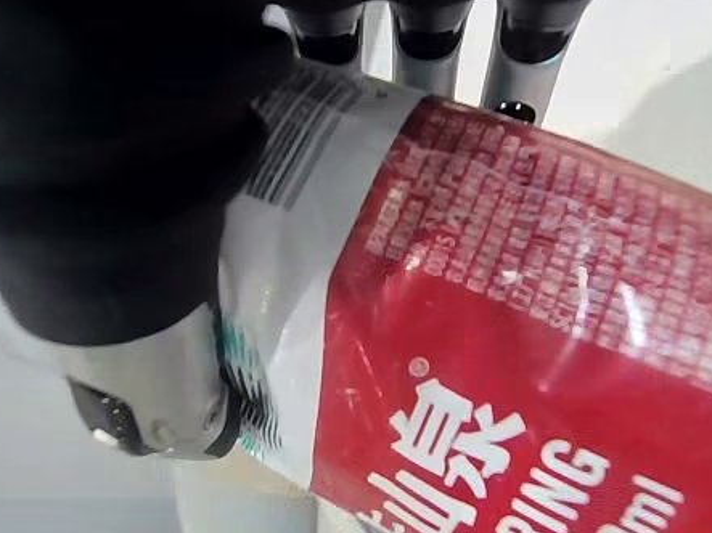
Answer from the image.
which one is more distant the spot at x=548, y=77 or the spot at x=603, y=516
the spot at x=548, y=77
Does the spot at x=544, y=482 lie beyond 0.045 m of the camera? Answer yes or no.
yes
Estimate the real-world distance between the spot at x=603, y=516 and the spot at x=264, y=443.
around 0.054 m
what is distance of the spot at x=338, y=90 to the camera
around 0.084 m
